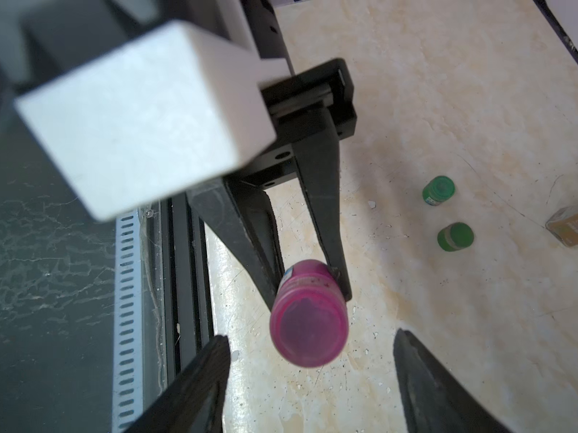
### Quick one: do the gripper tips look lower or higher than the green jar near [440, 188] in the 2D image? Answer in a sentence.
The gripper tips are lower in the 2D image.

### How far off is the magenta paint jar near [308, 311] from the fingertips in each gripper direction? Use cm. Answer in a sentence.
In the end effector's own frame, reaching the magenta paint jar near [308, 311] takes a move of 0.2 centimeters to the left, 0.9 centimeters up and 0.8 centimeters forward.

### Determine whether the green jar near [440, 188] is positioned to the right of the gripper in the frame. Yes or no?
yes

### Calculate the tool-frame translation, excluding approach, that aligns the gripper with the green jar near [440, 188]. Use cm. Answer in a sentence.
Move the gripper 18.3 centimeters to the right and 4.3 centimeters down.

